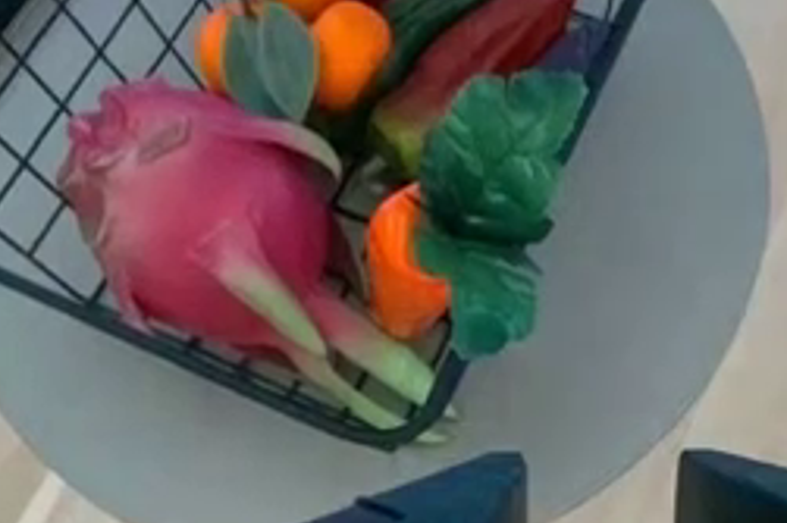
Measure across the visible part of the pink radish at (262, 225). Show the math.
Real span ~ 8.8 cm
Edges: (213, 343), (303, 129)
Span in the image = sqrt((303 - 213)**2 + (343 - 129)**2) = 232 px
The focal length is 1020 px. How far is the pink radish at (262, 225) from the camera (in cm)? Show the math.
Depth = focal length * real span / span in the image = 1020 * 8.8 / 232 = 38.7 cm
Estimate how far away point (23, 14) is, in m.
0.504
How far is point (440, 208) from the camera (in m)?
0.291
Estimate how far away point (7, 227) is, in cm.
46.2
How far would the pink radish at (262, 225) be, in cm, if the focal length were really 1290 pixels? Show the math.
Depth = focal length * real span / span in the image = 1290 * 8.8 / 232 = 48.9 cm
